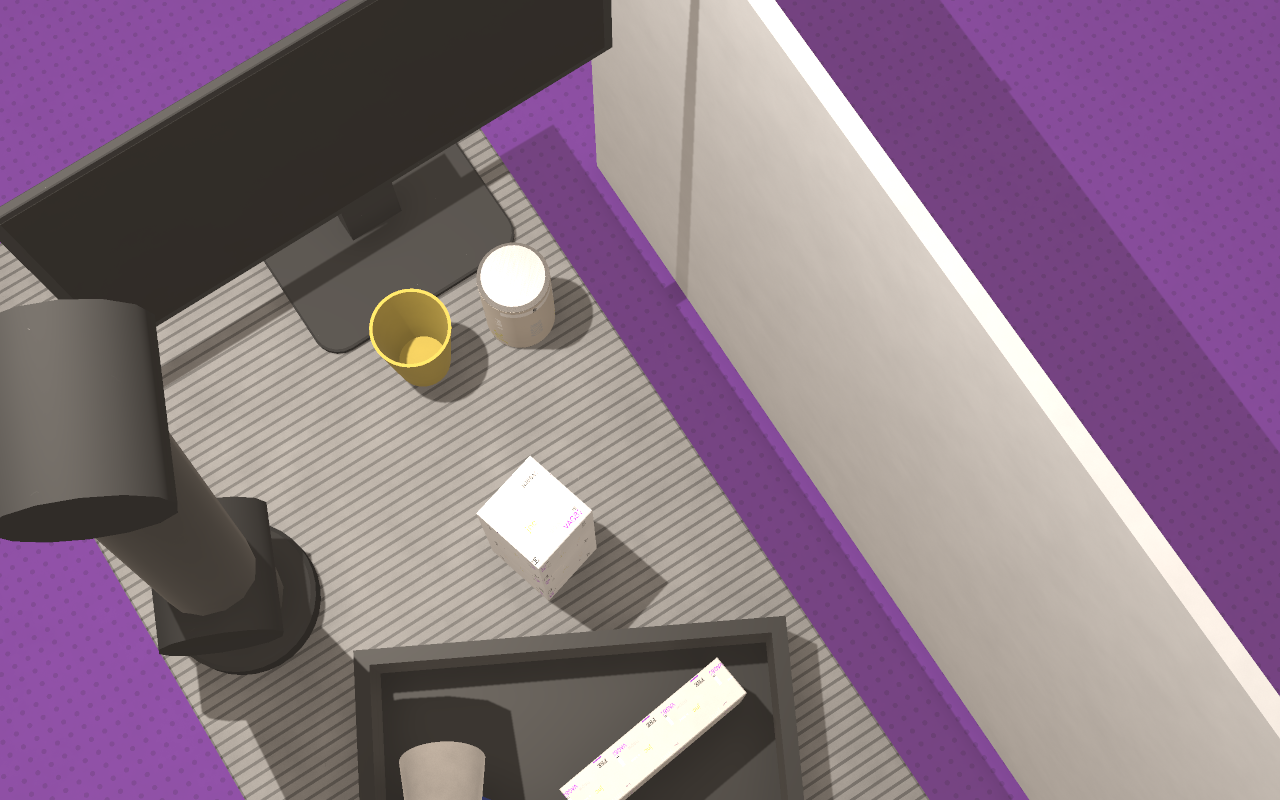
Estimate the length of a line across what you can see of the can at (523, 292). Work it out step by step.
True span ≈ 6.3 cm
Edge pixels: (482, 303), (551, 286)
Span in pixels = √((551 − 482)² + (303 − 286)²) = 71 px
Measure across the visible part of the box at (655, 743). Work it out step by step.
True span ≈ 4.2 cm
Edge pixels: (638, 723), (670, 761)
Span in pixels = √((670 − 638)² + (761 − 723)²) = 50 px
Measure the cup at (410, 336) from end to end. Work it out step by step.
True span ≈ 8.7 cm
Edge pixels: (410, 289), (410, 383)
Span in pixels = 383 − 289 = 94 px
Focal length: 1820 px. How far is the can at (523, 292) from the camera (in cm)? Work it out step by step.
Depth = focal length × true span ÷ span in pixels = 1820 × 6.3 ÷ 71 = 161.5 cm
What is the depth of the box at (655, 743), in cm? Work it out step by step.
Depth = focal length × true span ÷ span in pixels = 1820 × 4.2 ÷ 50 = 152.9 cm
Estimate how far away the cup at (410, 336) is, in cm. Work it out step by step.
Depth = focal length × true span ÷ span in pixels = 1820 × 8.7 ÷ 94 = 168.4 cm
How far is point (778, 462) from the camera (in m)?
2.460
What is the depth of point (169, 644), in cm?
148.6
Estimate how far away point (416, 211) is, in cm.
175.9
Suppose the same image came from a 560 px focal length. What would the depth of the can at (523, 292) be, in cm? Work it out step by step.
Depth = focal length × true span ÷ span in pixels = 560 × 6.3 ÷ 71 = 49.7 cm
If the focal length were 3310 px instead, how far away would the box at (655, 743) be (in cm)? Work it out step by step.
Depth = focal length × true span ÷ span in pixels = 3310 × 4.2 ÷ 50 = 278.0 cm
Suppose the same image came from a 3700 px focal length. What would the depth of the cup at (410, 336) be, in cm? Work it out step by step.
Depth = focal length × true span ÷ span in pixels = 3700 × 8.7 ÷ 94 = 342.4 cm
